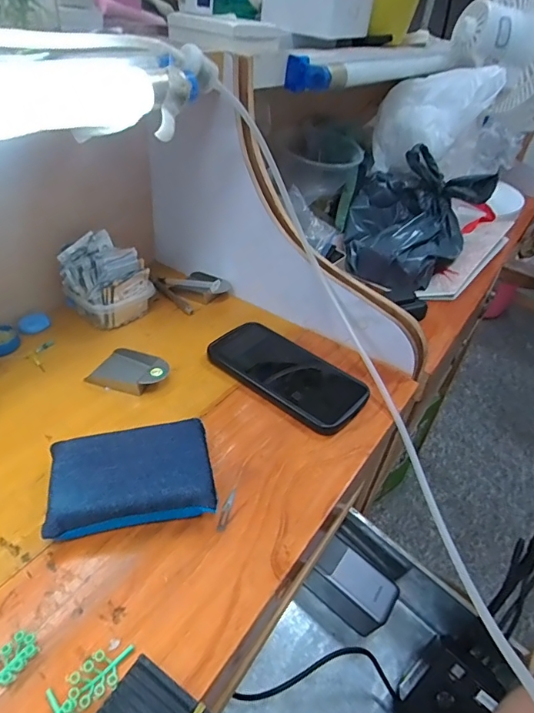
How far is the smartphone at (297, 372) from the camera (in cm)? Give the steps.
Opposite edges: (225, 333), (354, 418)
Physical span across the view ≈ 15.5 cm
Span in the image = √((354 − 225)² + (418 − 333)²) = 154 px
Focal length ≈ 450 px
Distance from the camera = focal length × physical span ÷ span in the image = 450 × 15.5 ÷ 154 = 45.3 cm
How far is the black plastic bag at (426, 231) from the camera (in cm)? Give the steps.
Opposite edges: (426, 146), (356, 277)
Physical span across the view ≈ 21.1 cm
Span in the image = √((426 − 356)² + (277 − 146)²) = 149 px
Distance from the camera = focal length × physical span ÷ span in the image = 450 × 21.1 ÷ 149 = 63.7 cm
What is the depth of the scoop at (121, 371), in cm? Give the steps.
Opposite edges: (84, 380), (169, 368)
Physical span across the view ≈ 8.3 cm
Span in the image = √((169 − 84)² + (380 − 368)²) = 86 px
Distance from the camera = focal length × physical span ÷ span in the image = 450 × 8.3 ÷ 86 = 43.4 cm
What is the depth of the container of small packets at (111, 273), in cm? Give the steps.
Opposite edges: (79, 238), (133, 321)
Physical span across the view ≈ 10.8 cm
Span in the image = √((133 − 79)² + (321 − 238)²) = 99 px
Distance from the camera = focal length × physical span ÷ span in the image = 450 × 10.8 ÷ 99 = 49.1 cm
